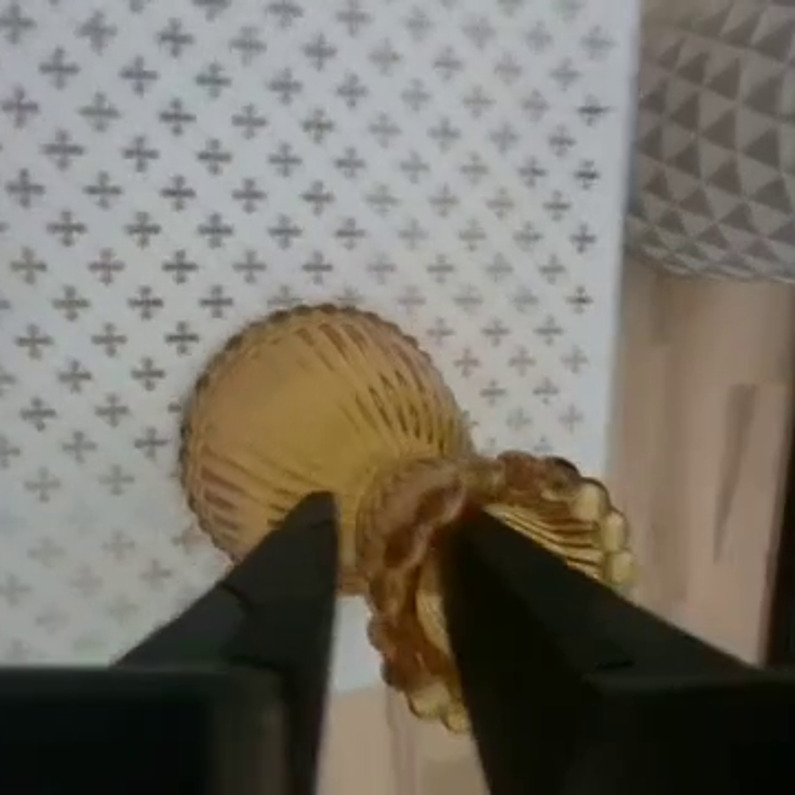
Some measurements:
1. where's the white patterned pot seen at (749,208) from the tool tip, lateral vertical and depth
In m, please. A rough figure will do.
0.15m to the right; 0.03m up; 0.18m forward.
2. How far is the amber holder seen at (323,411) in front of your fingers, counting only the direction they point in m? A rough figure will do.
0.03m.
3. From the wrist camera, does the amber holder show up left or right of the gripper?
Left.
